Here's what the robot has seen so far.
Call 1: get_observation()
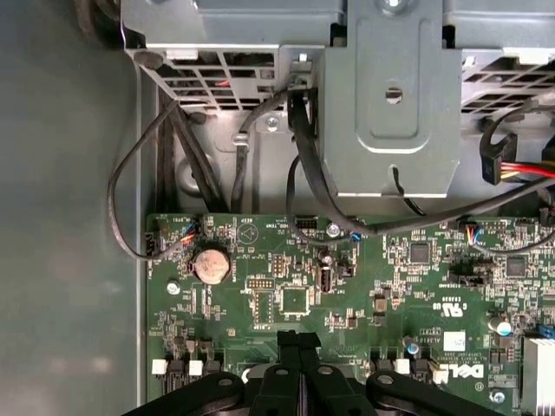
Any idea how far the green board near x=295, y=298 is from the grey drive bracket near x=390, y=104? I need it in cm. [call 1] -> 12.6 centimeters
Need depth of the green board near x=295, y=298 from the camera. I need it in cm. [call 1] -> 20.4 centimeters
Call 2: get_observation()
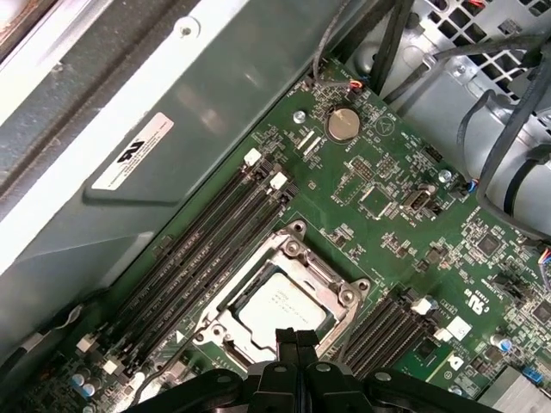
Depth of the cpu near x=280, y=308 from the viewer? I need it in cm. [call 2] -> 20.9 centimeters
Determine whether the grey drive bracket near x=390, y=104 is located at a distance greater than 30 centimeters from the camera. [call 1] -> no
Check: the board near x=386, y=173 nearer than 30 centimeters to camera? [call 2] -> yes
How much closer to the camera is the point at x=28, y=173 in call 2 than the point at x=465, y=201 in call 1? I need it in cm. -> 15.1 centimeters
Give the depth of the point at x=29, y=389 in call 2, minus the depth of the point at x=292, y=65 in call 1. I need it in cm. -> 7.9 centimeters
